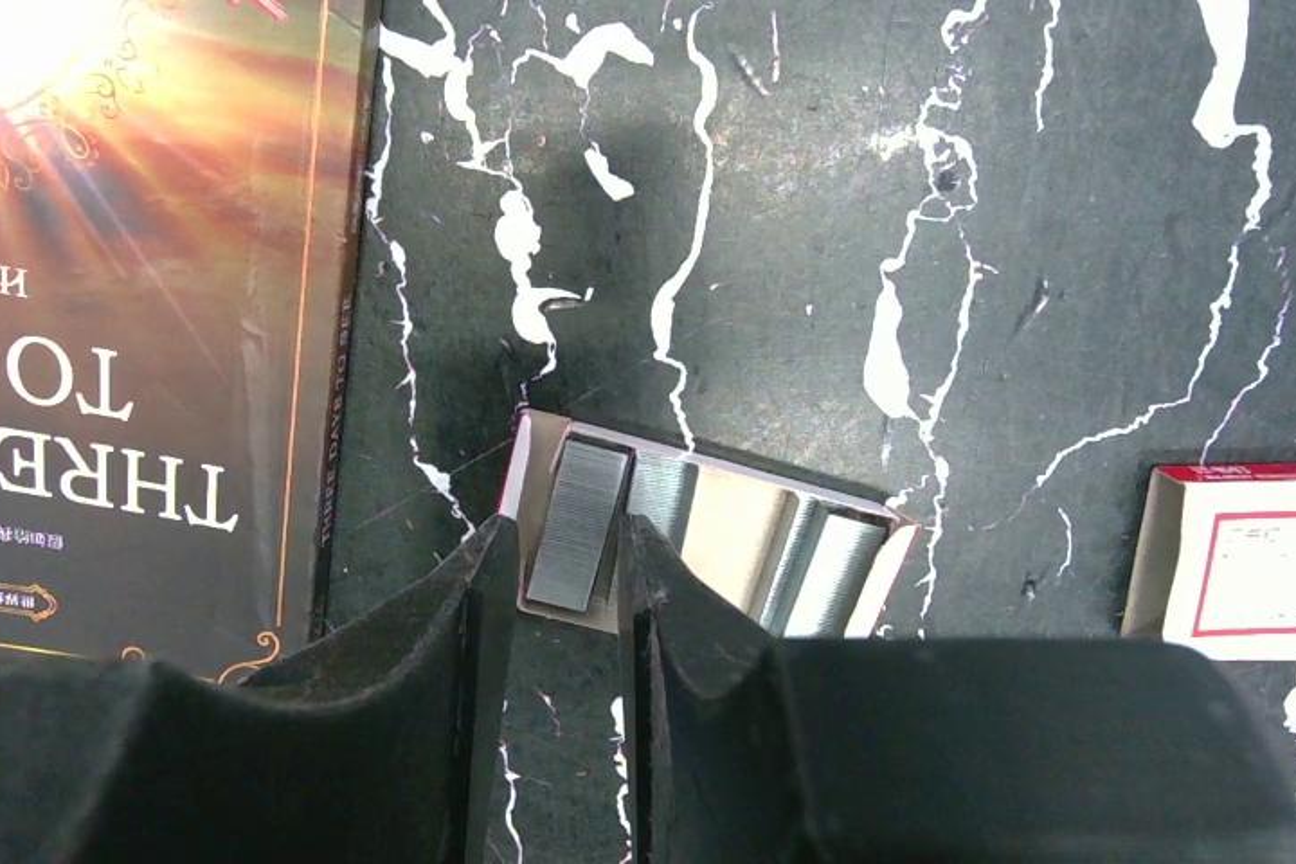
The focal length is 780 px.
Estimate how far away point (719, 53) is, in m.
0.136
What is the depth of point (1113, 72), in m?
0.136
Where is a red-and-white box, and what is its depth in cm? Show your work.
Location: (1246, 589)
Endpoints: (1243, 465), (1243, 659)
Apparent size = 659 - 465 = 194 px
Real size ≈ 4.0 cm
Depth = focal length × real size / apparent size = 780 × 4.0 / 194 = 16.1 cm
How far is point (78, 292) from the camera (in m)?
0.140
